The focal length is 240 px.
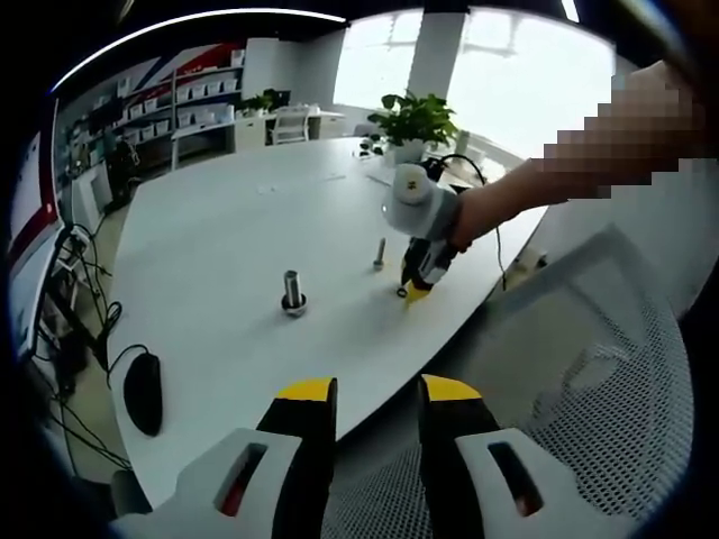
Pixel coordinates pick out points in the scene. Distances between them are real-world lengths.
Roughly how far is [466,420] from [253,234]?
491mm

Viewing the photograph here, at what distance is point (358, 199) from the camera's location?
0.635 meters

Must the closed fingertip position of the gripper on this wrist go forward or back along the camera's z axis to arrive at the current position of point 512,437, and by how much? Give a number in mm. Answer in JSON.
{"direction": "back", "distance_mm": 73}

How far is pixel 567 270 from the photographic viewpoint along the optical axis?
0.299 metres

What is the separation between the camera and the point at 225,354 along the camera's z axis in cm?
25.4

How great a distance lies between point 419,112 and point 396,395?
1.112 meters

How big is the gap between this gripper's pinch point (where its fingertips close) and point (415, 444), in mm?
169

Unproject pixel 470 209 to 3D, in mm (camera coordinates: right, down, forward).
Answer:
(118, -76, 257)

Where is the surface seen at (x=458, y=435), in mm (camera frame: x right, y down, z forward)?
(29, 53, 60)

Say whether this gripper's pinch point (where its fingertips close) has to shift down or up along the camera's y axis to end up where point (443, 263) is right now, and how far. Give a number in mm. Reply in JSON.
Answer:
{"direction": "up", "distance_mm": 63}

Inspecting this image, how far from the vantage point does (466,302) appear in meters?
0.398

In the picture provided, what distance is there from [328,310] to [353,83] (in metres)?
4.656

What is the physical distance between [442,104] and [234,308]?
1215 mm

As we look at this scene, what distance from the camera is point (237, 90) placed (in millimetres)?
3311

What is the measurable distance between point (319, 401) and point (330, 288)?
0.965 feet

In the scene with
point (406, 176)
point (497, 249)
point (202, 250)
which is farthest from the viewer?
point (497, 249)

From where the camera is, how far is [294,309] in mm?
312

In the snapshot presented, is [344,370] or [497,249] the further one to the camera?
[497,249]

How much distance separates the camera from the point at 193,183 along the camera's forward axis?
626mm

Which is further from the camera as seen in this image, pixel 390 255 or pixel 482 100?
pixel 482 100

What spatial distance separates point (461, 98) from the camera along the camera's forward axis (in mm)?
2240

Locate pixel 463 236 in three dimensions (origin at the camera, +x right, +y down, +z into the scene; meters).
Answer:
(0.112, -0.045, 0.270)

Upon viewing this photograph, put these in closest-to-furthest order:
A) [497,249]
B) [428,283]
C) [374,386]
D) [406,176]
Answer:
[406,176]
[374,386]
[428,283]
[497,249]

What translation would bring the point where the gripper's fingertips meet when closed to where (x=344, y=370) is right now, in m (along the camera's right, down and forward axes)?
(-0.030, 0.069, 0.151)

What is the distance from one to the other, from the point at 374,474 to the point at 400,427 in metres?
0.067

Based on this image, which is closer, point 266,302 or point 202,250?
point 266,302

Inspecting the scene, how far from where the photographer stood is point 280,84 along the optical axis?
384.4cm
